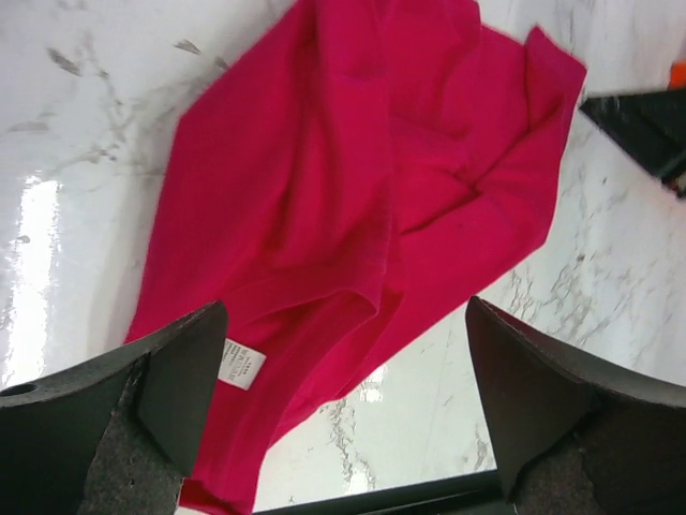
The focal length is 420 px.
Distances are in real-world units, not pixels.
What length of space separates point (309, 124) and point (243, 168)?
46 millimetres

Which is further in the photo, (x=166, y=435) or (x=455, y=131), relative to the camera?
(x=455, y=131)

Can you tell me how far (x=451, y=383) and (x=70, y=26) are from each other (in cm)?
37.2

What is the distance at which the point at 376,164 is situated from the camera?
0.845 feet

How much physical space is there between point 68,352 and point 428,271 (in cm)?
23.5

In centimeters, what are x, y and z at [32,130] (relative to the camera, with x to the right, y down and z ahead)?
(-16.4, -6.7, 21.5)

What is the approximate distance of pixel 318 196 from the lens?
0.253 metres

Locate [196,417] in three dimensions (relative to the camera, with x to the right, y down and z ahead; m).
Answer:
(-0.044, 0.046, 0.120)

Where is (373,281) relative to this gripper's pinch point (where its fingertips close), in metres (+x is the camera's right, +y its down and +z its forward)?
(0.016, -0.006, 0.094)

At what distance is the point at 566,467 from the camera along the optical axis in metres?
0.081

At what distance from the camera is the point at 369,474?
1.161 feet

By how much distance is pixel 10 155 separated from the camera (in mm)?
213

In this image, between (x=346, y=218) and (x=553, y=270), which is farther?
(x=553, y=270)

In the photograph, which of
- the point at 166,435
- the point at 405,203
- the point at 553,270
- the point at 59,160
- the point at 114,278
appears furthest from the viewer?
the point at 553,270

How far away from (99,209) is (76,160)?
0.028 m

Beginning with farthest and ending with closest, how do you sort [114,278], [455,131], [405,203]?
1. [455,131]
2. [405,203]
3. [114,278]

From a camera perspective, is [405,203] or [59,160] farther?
[405,203]

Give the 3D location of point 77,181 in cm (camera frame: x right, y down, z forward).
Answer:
(-14.9, -4.2, 22.8)

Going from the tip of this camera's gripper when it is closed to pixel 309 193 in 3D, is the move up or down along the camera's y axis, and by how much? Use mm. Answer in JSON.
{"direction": "up", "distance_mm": 58}

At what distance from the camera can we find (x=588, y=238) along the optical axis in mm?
439

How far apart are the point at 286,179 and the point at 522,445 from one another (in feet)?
0.626

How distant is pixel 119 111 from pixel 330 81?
0.391 feet

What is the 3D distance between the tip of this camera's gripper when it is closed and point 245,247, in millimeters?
120

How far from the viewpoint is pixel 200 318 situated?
12.4 cm

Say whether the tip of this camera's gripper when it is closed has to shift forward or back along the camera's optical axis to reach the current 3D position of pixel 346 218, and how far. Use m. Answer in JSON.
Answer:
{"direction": "forward", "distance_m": 0.104}

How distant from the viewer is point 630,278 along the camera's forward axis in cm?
48.6

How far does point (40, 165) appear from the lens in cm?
21.9
